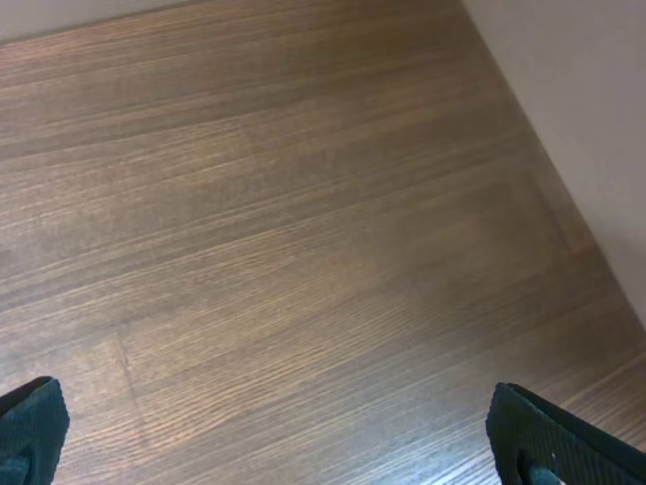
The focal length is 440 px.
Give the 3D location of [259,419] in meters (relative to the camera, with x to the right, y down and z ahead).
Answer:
(-0.053, 0.146, 0.357)

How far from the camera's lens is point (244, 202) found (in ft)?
1.310

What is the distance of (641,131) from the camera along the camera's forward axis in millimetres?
434

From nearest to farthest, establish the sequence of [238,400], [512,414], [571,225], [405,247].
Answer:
[512,414], [238,400], [405,247], [571,225]

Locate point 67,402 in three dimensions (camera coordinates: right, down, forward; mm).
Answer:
(-197, 124, 317)

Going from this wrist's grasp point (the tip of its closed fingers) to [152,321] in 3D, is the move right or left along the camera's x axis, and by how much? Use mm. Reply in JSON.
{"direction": "left", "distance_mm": 131}

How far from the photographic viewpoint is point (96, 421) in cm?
32.0

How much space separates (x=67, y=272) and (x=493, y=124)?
18.12 inches

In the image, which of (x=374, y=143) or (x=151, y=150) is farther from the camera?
(x=374, y=143)

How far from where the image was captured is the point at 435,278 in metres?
0.438

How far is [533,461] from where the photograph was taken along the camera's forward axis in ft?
0.276

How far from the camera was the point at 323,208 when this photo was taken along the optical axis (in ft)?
1.382

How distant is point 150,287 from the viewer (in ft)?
1.169

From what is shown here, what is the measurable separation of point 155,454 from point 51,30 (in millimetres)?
392

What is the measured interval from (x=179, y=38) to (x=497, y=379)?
453mm

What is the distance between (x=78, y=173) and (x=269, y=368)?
23.8 centimetres

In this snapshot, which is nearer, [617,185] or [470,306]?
[470,306]

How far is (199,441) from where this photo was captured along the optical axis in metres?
0.339

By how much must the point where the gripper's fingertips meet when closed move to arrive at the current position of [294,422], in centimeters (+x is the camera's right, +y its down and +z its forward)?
(-1.4, 11.6, 27.0)

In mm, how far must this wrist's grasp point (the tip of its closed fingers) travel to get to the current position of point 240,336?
285

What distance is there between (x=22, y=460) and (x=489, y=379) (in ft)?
1.378

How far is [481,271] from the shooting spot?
0.455m

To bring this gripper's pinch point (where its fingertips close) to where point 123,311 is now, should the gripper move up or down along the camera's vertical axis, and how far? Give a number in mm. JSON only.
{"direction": "down", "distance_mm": 23}

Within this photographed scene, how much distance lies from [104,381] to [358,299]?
227 mm

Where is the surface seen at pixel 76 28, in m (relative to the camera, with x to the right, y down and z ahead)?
(-0.237, -0.206, 0.393)

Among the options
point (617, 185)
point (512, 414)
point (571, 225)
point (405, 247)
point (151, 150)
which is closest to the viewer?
point (512, 414)
